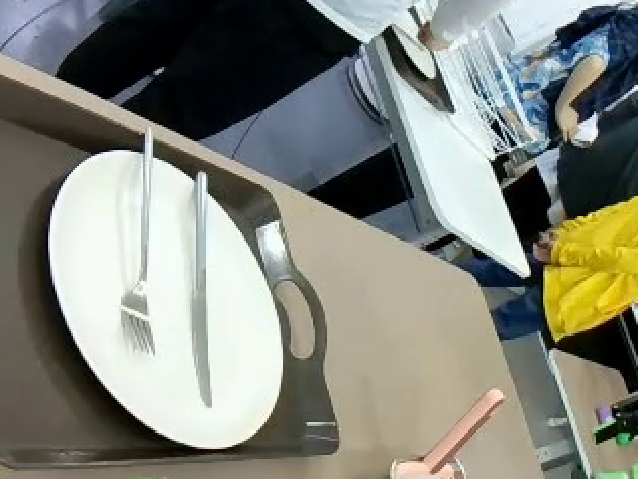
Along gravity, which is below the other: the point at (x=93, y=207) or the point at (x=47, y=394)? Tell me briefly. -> Of the point at (x=93, y=207) and the point at (x=47, y=394), the point at (x=47, y=394) is lower.
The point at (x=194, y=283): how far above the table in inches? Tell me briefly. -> Measured up from the table, the point at (x=194, y=283) is at 0.7 inches.
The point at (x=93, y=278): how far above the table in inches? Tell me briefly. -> Measured up from the table, the point at (x=93, y=278) is at 0.7 inches.
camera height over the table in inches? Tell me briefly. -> The lens's height over the table is 15.0 inches.
